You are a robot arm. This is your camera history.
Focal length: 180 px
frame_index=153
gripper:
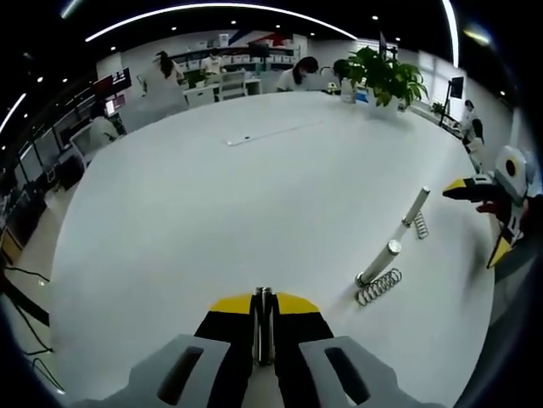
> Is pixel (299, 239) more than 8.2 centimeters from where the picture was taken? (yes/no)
Yes.
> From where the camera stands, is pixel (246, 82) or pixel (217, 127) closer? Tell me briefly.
Pixel (217, 127) is nearer the lens.
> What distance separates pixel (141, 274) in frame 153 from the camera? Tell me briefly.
It's about 14.9 centimeters away.
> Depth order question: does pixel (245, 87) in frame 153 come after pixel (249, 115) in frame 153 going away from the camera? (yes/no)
Yes.
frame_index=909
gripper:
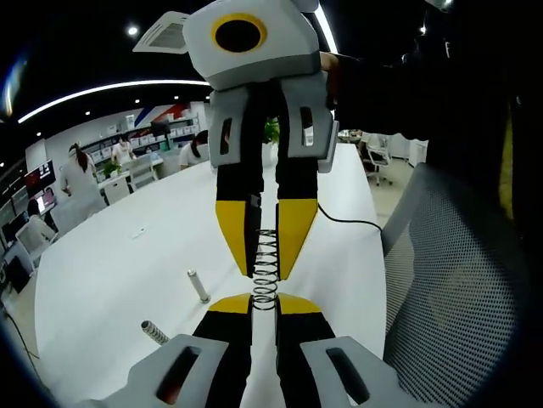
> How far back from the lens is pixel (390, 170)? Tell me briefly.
It's roughly 345.8 centimeters from the lens.
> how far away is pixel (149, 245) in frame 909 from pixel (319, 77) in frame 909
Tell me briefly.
About 45.3 centimeters apart.
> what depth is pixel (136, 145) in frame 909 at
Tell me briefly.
Its depth is about 385.8 centimeters.
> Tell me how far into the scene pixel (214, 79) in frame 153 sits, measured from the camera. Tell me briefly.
Pixel (214, 79) in frame 153 sits about 235.7 centimeters away.
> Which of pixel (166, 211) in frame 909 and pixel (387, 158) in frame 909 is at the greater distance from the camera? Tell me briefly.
That's pixel (387, 158) in frame 909.
